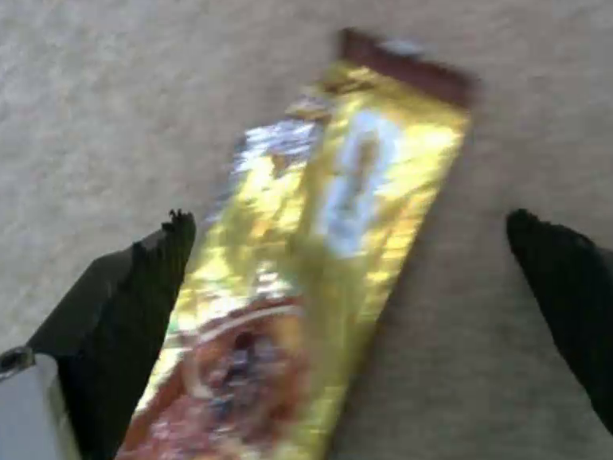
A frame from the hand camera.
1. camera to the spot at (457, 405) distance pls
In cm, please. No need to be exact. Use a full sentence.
From the viewpoint of this photo, the spot at (457, 405) is 12 cm away.
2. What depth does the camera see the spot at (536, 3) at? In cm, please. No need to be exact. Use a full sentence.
Relative to the camera, the spot at (536, 3) sits at a depth of 12 cm.
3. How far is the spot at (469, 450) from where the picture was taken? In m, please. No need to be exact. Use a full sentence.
Measured from the camera, the spot at (469, 450) is 0.12 m away.
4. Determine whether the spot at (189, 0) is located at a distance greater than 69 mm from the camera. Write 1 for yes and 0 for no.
1
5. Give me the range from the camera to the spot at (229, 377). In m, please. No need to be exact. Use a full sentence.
The spot at (229, 377) lies at roughly 0.13 m from the camera.
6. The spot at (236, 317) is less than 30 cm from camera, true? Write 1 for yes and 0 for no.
1
